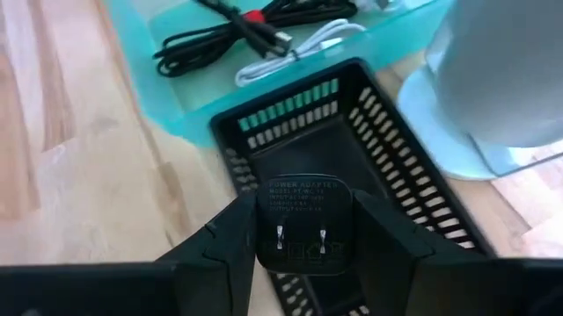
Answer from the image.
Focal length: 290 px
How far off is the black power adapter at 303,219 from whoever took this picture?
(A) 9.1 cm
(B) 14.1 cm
A
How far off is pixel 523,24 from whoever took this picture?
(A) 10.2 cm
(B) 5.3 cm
A
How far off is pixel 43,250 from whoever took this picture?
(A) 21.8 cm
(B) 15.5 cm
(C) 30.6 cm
A
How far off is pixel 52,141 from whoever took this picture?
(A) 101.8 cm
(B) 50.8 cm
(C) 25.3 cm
C
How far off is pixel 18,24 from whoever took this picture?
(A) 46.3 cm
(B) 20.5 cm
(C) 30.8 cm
C
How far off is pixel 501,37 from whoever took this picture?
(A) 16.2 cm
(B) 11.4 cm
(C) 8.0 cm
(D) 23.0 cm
B
